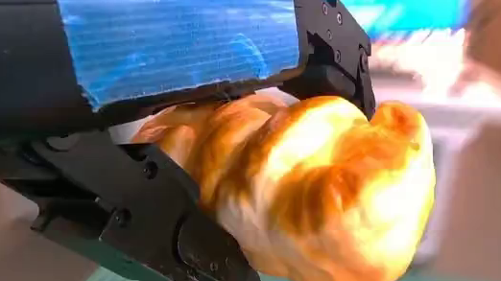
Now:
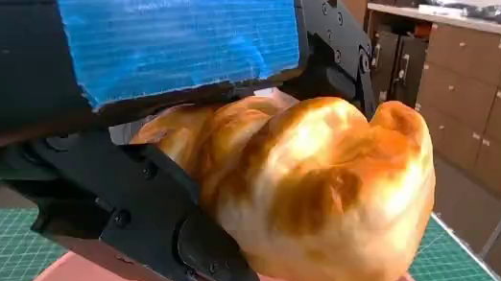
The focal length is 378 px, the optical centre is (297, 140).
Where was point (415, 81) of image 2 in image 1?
out of view
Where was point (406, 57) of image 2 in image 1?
out of view
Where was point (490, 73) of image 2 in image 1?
out of view
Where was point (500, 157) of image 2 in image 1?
out of view
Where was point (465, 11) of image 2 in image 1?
out of view
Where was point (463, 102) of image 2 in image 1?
out of view
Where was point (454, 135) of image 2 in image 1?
out of view
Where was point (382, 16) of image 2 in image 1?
out of view
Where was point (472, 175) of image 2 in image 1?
out of view
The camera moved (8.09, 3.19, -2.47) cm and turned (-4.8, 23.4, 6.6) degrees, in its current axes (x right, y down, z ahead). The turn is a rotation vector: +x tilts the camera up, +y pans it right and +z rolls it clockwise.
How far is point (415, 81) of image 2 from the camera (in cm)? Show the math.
In image 1: out of view, so can't triangulate
Depth ~ 265.7 cm
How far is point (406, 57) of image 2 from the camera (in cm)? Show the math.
In image 1: out of view, so can't triangulate
Depth ~ 276.0 cm
